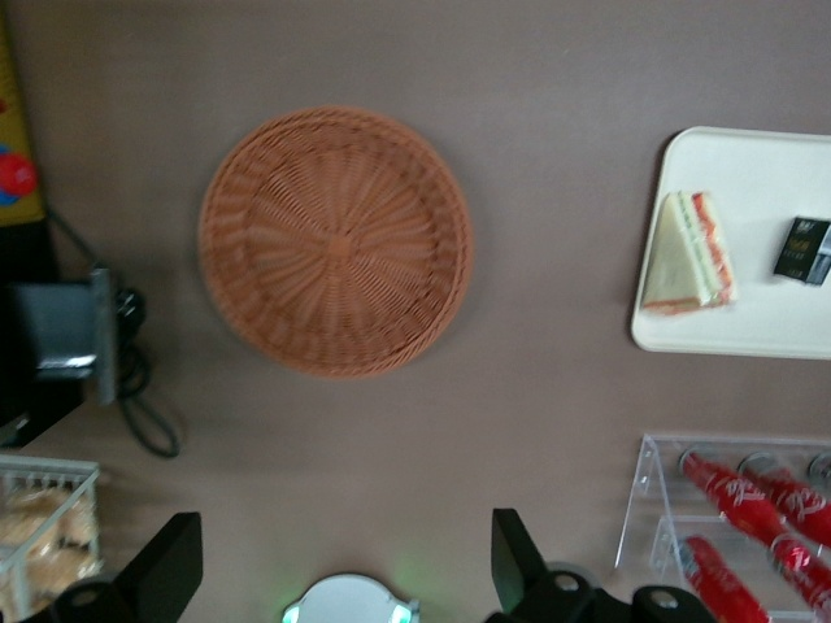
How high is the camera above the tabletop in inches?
about 23.6 inches

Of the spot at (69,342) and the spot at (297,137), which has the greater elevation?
the spot at (69,342)

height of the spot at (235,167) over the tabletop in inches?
about 1.8 inches

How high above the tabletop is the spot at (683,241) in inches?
about 1.9 inches

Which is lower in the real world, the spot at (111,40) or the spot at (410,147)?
the spot at (111,40)

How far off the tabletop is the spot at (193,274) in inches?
about 0.0 inches

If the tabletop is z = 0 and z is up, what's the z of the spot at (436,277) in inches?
about 0.9 inches

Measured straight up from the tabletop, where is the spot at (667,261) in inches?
about 1.2 inches

